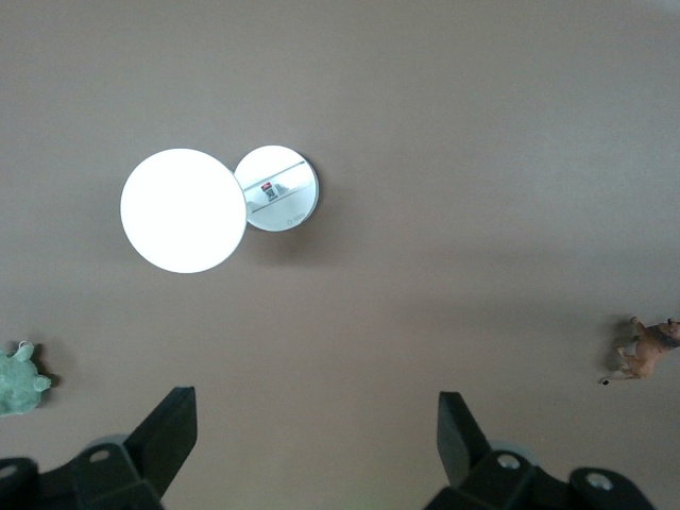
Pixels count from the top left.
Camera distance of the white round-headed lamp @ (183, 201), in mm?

Its depth is about 386 millimetres.

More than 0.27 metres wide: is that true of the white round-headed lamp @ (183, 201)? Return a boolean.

false

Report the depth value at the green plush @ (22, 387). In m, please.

0.643 metres, roughly.

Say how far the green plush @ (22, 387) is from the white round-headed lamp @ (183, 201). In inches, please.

Around 20.0 inches.

